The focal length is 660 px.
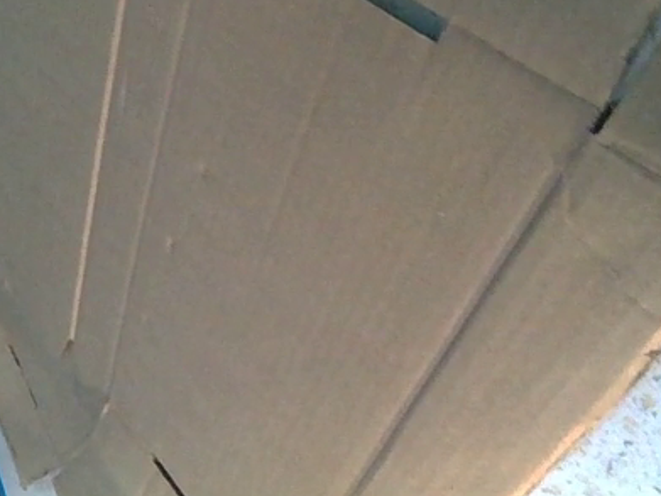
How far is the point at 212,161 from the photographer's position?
29.3cm

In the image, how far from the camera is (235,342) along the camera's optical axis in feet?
1.00

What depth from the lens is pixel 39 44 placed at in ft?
1.18

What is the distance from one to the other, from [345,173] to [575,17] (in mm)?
90

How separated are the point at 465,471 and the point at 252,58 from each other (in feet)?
0.57

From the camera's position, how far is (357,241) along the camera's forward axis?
24.2 centimetres

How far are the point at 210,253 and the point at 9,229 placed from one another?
0.751 ft

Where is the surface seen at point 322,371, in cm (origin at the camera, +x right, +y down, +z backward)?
(-0.4, 5.0, -26.7)

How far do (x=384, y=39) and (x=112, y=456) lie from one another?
33.7cm

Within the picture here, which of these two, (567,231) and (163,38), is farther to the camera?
(163,38)

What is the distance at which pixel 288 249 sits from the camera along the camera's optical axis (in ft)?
0.88

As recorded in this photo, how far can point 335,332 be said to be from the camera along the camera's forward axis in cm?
25.8

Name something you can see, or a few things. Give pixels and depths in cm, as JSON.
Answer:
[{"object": "cardboard panel", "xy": [311, 268], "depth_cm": 26.1}]

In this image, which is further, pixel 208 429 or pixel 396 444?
pixel 208 429

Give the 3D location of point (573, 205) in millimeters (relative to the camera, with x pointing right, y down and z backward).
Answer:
(65, -11, -186)

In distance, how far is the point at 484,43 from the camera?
0.645 feet

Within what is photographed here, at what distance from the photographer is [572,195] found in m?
0.19

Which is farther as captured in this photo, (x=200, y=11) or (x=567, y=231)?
(x=200, y=11)
